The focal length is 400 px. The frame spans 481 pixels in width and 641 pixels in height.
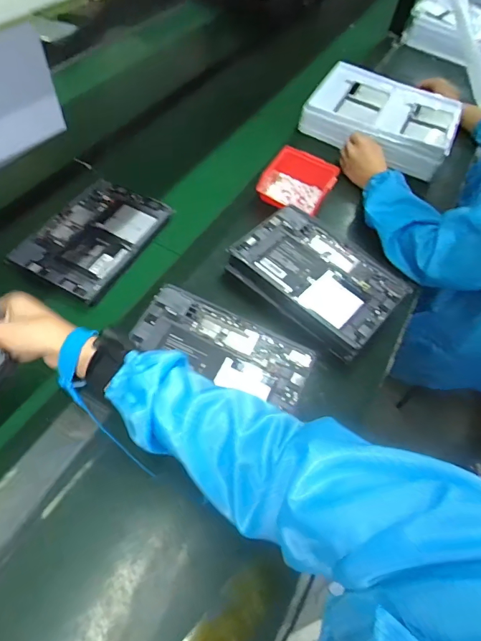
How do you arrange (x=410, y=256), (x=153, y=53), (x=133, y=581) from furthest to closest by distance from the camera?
1. (x=153, y=53)
2. (x=410, y=256)
3. (x=133, y=581)

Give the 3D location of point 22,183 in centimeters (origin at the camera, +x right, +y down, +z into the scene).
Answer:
(-52.3, -32.9, 93.6)

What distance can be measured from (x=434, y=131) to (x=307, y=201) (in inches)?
18.76

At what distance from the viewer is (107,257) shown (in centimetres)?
66.2

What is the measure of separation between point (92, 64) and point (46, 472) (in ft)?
3.800

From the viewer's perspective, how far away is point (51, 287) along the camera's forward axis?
622 mm

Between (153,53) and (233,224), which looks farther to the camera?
(153,53)

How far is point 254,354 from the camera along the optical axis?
0.593 metres

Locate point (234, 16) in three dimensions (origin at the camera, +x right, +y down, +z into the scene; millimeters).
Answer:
(-25, -1172, 1545)

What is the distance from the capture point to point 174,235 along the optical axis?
0.748 meters

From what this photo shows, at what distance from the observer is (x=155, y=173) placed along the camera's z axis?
92.7 cm

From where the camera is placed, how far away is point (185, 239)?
743 mm

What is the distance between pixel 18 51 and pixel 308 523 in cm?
76.5

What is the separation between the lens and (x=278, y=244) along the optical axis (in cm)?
68.5

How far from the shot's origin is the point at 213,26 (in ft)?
4.952

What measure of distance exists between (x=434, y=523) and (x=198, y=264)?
1.821ft

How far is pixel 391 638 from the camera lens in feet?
0.716

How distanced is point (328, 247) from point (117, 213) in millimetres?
385

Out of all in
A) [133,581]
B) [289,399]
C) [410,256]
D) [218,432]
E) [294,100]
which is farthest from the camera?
[294,100]

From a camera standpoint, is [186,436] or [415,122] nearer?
[186,436]

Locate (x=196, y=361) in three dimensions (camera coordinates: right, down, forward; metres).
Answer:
(-0.064, 0.058, 0.573)

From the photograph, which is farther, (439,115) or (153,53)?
(153,53)
